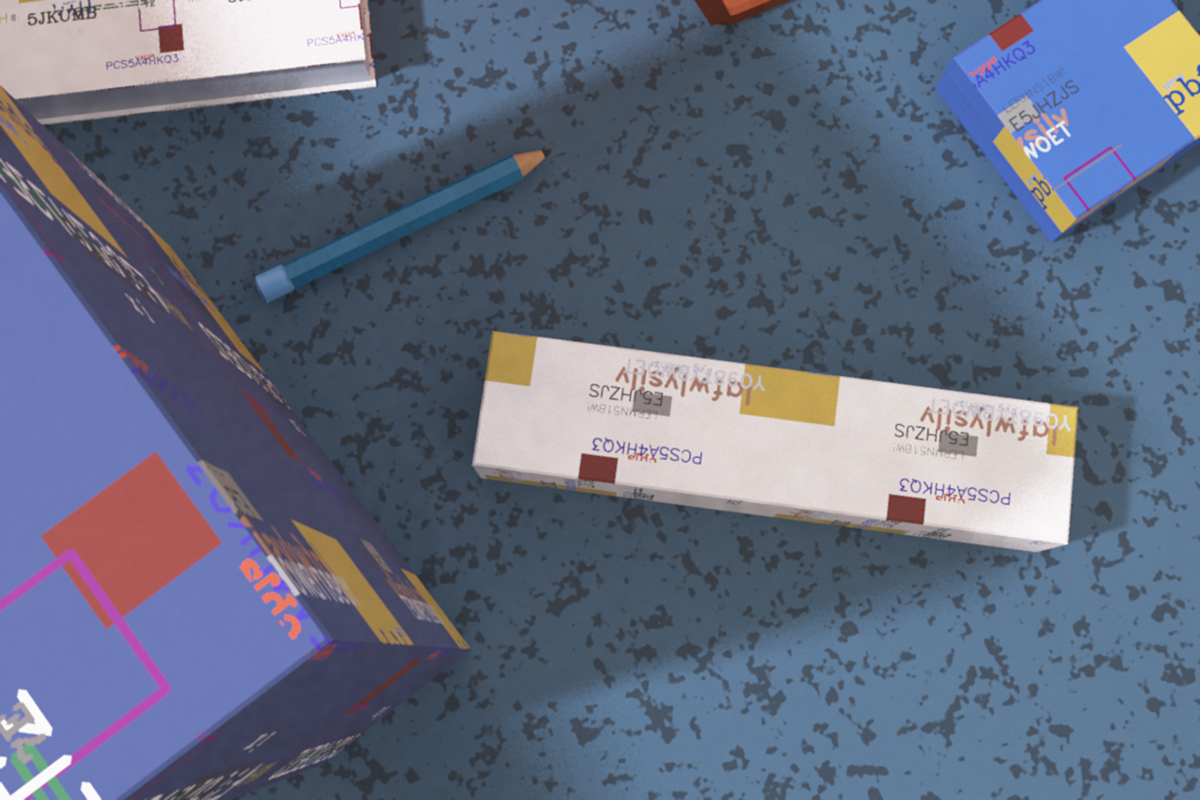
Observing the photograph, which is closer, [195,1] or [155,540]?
[155,540]

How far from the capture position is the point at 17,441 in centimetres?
24.4

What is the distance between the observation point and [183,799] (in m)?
0.29

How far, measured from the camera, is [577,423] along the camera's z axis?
464mm

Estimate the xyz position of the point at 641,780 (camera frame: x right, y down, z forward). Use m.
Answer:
(0.014, 0.127, 0.479)

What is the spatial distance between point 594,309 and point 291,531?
0.788ft

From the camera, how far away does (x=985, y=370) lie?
50.4 centimetres

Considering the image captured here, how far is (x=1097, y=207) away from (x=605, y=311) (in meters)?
0.17

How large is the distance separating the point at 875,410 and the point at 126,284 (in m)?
0.25

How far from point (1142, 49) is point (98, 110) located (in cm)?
37.0

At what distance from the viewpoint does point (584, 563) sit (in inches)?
19.37

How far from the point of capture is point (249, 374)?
1.460 feet

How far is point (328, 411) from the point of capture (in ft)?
1.65

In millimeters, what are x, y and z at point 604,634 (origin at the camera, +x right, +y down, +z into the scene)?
(1, 80, 488)

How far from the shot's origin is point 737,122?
0.52 meters

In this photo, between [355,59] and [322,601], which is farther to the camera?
[355,59]

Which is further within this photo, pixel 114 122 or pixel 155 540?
pixel 114 122

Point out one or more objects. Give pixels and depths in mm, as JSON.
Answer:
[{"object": "pencil", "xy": [396, 225], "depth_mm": 504}]
